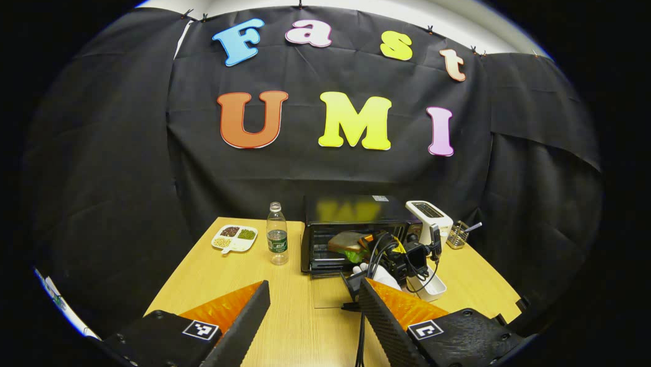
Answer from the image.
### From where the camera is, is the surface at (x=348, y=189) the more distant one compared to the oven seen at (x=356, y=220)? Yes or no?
yes

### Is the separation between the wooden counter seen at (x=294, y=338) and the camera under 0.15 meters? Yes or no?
no

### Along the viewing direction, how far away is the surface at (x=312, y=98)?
around 76.1 centimeters

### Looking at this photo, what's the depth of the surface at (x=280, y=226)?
around 49.8 centimeters

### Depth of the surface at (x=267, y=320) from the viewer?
around 32.0 centimeters

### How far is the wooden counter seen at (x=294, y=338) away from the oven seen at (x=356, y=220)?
around 34.4 centimeters

